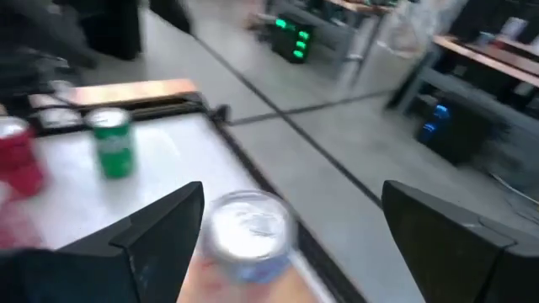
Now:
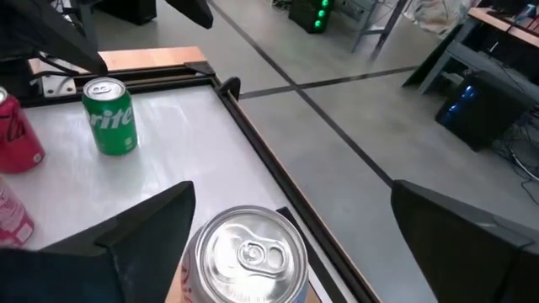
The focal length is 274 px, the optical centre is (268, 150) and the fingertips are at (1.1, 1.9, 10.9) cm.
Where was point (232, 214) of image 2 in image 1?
[236, 196]
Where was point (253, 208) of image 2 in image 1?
[254, 192]
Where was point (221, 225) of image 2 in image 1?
[229, 206]
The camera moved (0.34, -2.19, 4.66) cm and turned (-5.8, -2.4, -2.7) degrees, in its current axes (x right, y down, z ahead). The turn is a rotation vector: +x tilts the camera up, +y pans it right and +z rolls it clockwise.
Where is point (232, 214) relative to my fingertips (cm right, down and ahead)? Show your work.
Match in image 1: (236, 196)
Lens distortion: small
Without the rotation = (236, 196) rotated by (5.8, 2.4, 2.7) degrees = (246, 166)
Shift in y = 166 - 214 = -48 px
Pixels from centre = 166 - 150 = 16 px
Depth = (focal length * move down - pixels from centre * move ahead) / shift = (274 * (-2.19) - 16 * 4.66) / (-48) = (-600.06 - 74.56) / (-48) = -674.62 / (-48) = 14.1 cm
Right of the camera = (x - centre x) * depth / focal length = (232 - 268) * 14.1 / 274 = -1.9 cm
Down from the camera = (y - centre y) * depth / focal length = (214 - 150) * 14.1 / 274 = 3.3 cm
From the fingertips = (right, down, depth) - fingertips = (-1.9, 3.3, 14.1) - (1.1, 1.9, 10.9) = (-3.0, 1.4, 3.2) cm
Between the fingers? no
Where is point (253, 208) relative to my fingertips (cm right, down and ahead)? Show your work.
Match in image 1: (254, 192)
Lens distortion: small
Without the rotation = (254, 192) rotated by (5.8, 2.4, 2.7) degrees = (264, 163)
Shift in y = 163 - 208 = -45 px
Pixels from centre = 163 - 150 = 13 px
Depth = (focal length * move down - pixels from centre * move ahead) / shift = (274 * (-2.19) - 13 * 4.66) / (-45) = (-600.06 - 60.58) / (-45) = -660.64 / (-45) = 14.7 cm
Right of the camera = (x - centre x) * depth / focal length = (253 - 268) * 14.7 / 274 = -0.8 cm
Down from the camera = (y - centre y) * depth / focal length = (208 - 150) * 14.7 / 274 = 3.1 cm
From the fingertips = (right, down, depth) - fingertips = (-0.8, 3.1, 14.7) - (1.1, 1.9, 10.9) = (-1.9, 1.2, 3.8) cm
Between the fingers? no
